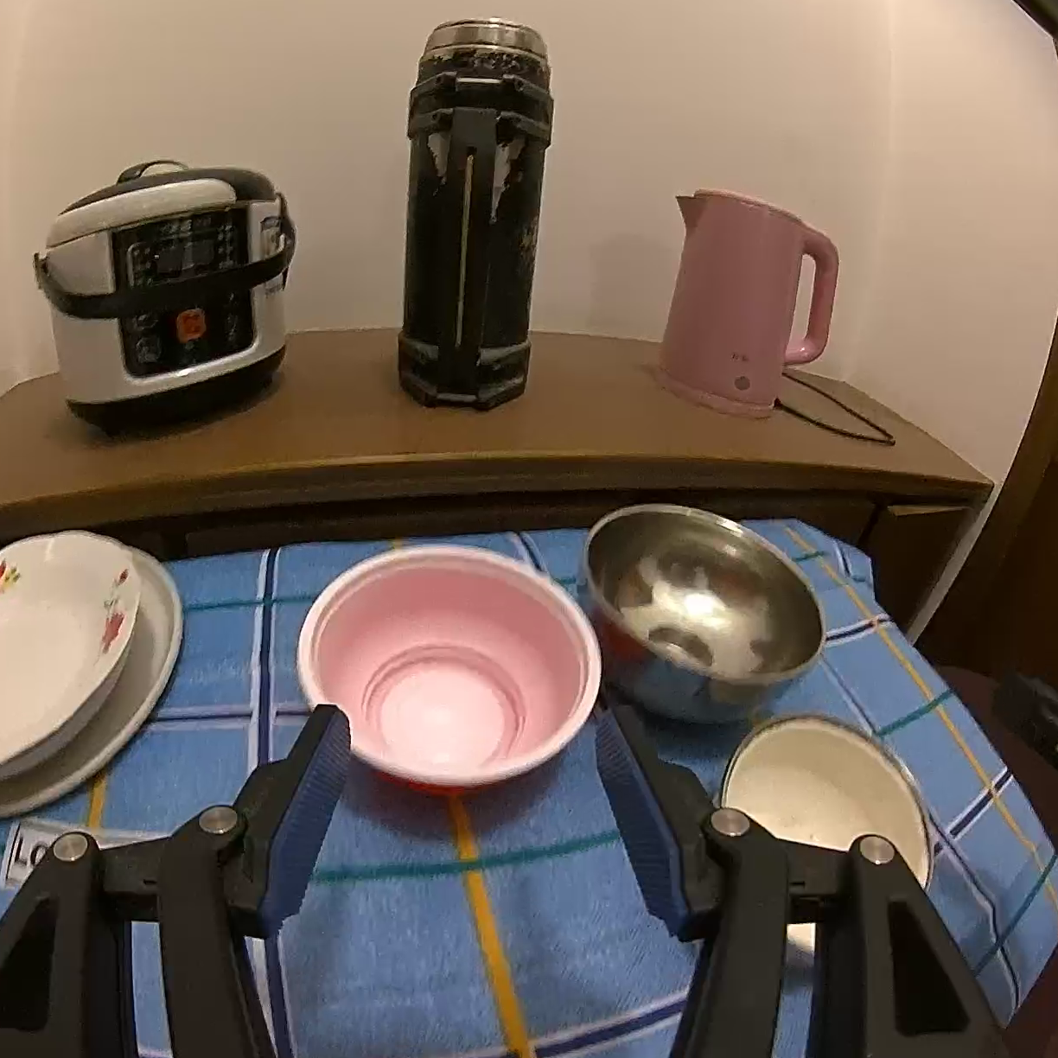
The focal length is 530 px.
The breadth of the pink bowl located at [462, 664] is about 11.3 centimeters.
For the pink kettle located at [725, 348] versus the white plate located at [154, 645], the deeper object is the pink kettle.
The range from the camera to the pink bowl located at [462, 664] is 25.6 centimeters.
